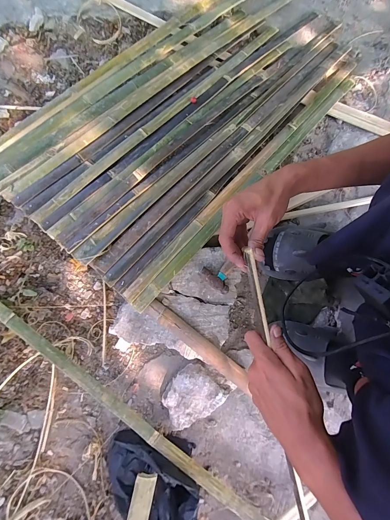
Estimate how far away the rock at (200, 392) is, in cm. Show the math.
Edge pixels: (171, 428), (226, 383)
Real span ≈ 15.9 cm
Apparent span = √((226 − 171)² + (428 − 383)²) = 71 px
Focal length ≈ 260 px
Depth = focal length × real span ÷ apparent span = 260 × 15.9 ÷ 71 = 58.2 cm
